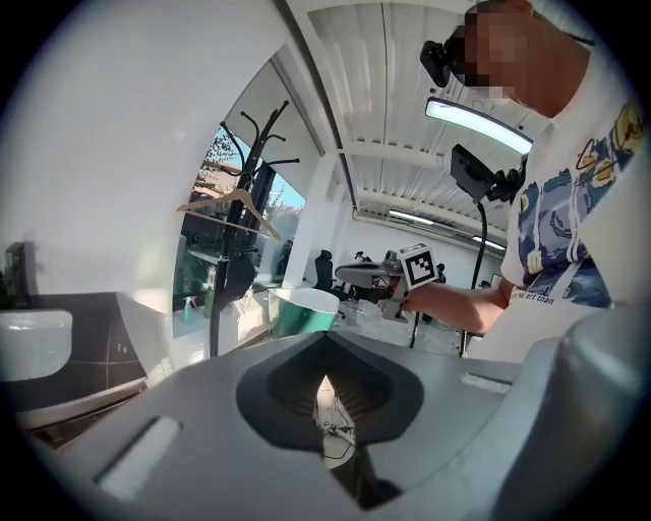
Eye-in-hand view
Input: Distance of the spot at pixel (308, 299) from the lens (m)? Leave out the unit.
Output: 1.89
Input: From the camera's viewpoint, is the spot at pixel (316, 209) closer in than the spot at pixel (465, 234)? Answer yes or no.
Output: yes
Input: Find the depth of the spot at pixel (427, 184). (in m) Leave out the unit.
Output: 2.46
